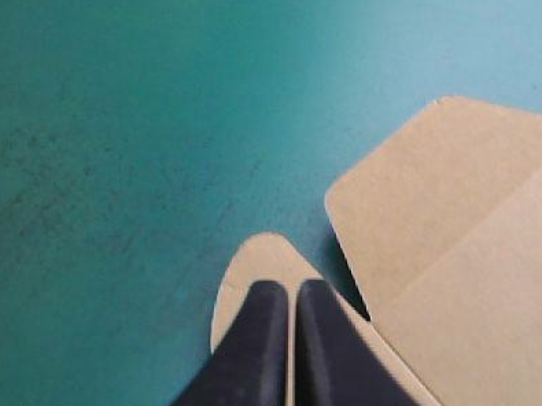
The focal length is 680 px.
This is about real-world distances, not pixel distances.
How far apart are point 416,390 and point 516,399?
5.4 cm

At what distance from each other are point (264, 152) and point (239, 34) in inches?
5.78

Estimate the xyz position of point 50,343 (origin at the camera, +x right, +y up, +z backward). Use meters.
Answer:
(-0.136, -0.086, -0.431)

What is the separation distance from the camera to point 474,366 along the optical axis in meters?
0.388

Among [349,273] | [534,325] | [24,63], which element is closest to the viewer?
[534,325]

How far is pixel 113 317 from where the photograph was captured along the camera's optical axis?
44.1 centimetres

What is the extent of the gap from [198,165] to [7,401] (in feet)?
0.671

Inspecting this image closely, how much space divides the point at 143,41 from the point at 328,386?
0.561 m

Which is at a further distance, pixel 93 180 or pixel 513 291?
pixel 93 180

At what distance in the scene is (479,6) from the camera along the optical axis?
635 millimetres

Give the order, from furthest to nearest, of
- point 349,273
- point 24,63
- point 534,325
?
point 24,63, point 349,273, point 534,325

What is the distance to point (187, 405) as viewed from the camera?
3.24 inches

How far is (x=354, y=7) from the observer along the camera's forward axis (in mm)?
635

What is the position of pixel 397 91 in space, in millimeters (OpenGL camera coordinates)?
(107, 94, -565)

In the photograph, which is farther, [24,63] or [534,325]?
[24,63]

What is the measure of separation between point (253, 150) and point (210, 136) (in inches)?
1.46

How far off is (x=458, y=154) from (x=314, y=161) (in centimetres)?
11.3

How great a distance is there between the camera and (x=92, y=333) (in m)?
0.435

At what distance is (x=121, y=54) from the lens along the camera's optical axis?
1.957 ft

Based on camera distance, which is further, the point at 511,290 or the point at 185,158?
the point at 185,158

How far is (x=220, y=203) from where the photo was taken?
0.496 meters

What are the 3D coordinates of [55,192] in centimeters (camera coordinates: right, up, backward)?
(-15.8, 0.8, -50.3)

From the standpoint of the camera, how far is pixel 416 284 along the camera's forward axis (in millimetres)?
419
